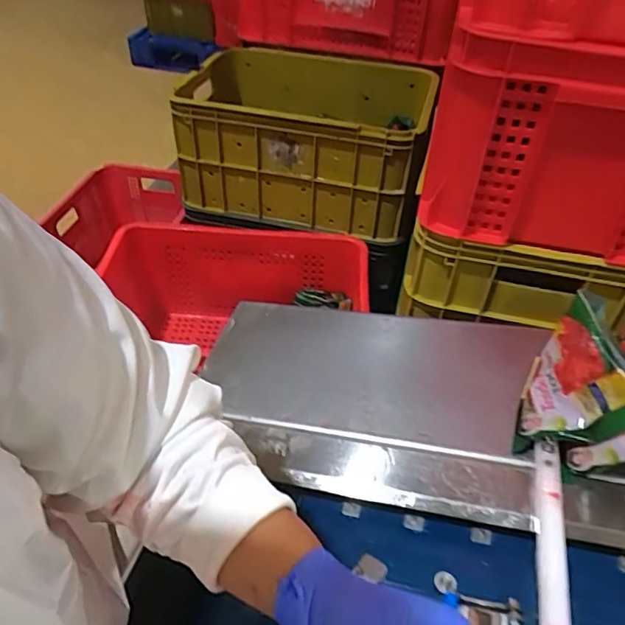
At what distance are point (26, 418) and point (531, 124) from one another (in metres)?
0.585

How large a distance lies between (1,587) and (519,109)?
2.044ft

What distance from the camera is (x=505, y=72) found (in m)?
0.573

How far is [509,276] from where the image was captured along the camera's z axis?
29.25 inches

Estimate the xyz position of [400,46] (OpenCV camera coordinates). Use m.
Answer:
(0.201, -0.606, 1.213)

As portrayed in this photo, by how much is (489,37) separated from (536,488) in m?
0.453

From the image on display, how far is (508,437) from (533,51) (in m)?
0.402

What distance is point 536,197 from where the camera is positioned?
668mm

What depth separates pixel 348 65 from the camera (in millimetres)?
1263

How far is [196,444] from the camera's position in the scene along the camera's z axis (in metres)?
0.346

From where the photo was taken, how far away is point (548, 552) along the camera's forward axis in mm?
451

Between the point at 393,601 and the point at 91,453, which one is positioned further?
the point at 91,453

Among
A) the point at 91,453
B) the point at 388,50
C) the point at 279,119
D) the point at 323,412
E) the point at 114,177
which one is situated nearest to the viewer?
the point at 91,453

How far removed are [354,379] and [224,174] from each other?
654 mm

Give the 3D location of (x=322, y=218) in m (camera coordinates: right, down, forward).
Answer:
(0.021, -0.197, 1.115)

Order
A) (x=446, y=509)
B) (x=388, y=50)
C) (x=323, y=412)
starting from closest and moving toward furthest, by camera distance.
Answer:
(x=446, y=509), (x=323, y=412), (x=388, y=50)

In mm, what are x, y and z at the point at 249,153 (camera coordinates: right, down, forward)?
(-127, -319, 1068)

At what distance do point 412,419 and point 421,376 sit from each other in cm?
6.0

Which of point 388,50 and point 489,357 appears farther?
point 388,50

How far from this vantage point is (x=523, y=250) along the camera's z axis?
0.706 metres

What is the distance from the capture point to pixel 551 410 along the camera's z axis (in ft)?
1.690

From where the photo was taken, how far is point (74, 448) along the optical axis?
30.8 cm

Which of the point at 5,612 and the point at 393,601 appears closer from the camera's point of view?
the point at 5,612
